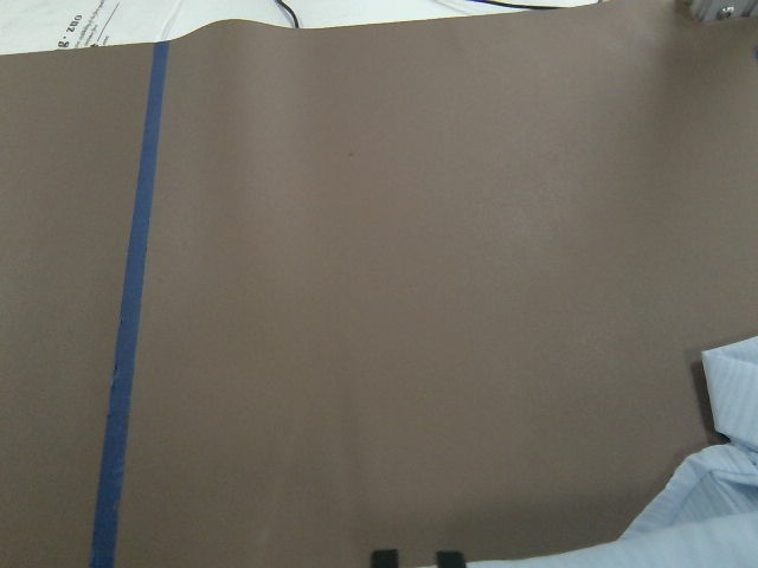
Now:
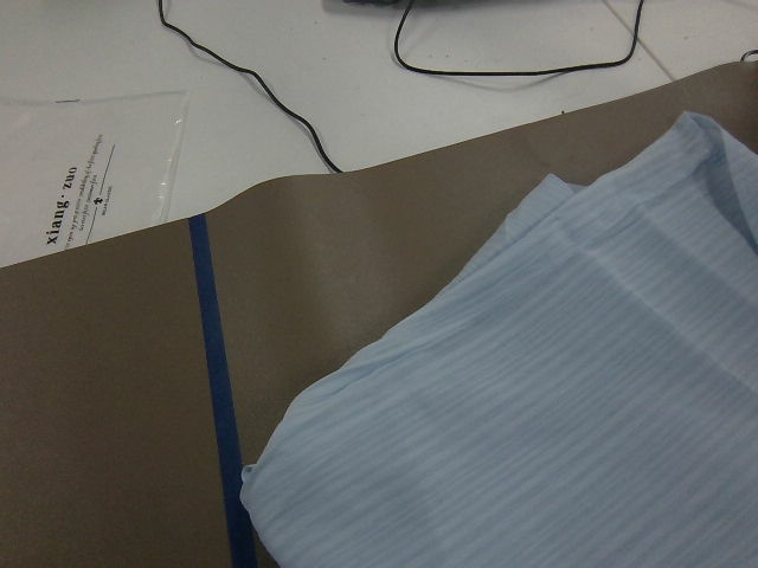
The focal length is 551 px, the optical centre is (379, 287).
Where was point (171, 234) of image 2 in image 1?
[138, 51]
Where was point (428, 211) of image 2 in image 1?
[355, 68]
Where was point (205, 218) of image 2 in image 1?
[170, 43]
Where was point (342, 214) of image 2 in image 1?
[284, 59]
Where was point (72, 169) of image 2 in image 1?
[78, 15]
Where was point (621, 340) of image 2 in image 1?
[477, 183]
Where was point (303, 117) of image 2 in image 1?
[292, 7]
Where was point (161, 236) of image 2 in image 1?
[130, 50]
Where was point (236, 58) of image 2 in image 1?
out of view
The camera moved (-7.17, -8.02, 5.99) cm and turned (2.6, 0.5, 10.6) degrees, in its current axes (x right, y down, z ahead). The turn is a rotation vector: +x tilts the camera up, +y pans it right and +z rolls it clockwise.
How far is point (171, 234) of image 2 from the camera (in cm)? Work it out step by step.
Match in image 1: (138, 51)
Lens distortion: small
Corrected for the turn = (138, 51) rotated by (-2.6, -0.5, -10.6) degrees = (100, 127)
Parallax in y = 127 - 234 = -107 px
Pixels from centre = 127 - 287 = -160 px
Depth = (focal length * move down - pixels from centre * move ahead) / parallax = (551 * (-8.02) - (-160) * 5.99) / (-107) = (-4419.02 - (-958.4)) / (-107) = -3460.62 / (-107) = 32.3 cm
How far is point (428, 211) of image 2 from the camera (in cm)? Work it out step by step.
Match in image 1: (355, 68)
Lens distortion: small
Corrected for the turn = (355, 68) rotated by (-2.6, -0.5, -10.6) degrees = (314, 105)
Parallax in x = 314 - 428 = -114 px
Pixels from centre = 314 - 379 = -65 px
Depth = (focal length * move right - pixels from centre * move ahead) / parallax = (551 * (-7.17) - (-65) * 5.99) / (-114) = (-3950.67 - (-389.35)) / (-114) = -3561.32 / (-114) = 31.2 cm
